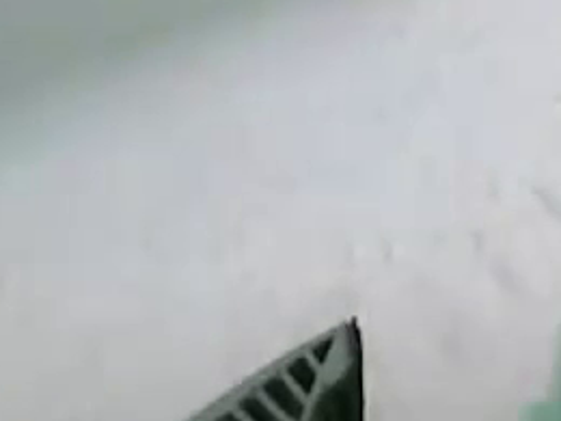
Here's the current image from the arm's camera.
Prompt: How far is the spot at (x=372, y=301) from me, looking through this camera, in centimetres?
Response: 30.3 centimetres.

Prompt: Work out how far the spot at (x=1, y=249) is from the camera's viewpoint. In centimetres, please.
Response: 35.8 centimetres.

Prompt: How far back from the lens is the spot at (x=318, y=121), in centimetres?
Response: 36.1 centimetres.

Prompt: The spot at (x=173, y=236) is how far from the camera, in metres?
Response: 0.342 metres.

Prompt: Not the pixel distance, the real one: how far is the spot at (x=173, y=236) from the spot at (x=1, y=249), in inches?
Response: 2.4 inches.

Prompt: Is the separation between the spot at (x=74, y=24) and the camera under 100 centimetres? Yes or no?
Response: Yes.

